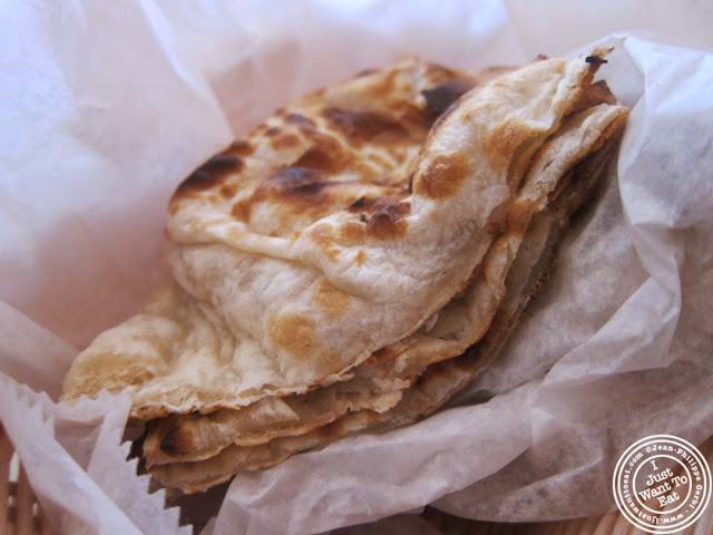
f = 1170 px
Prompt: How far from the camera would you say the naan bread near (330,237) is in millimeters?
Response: I'd say 321 millimetres.

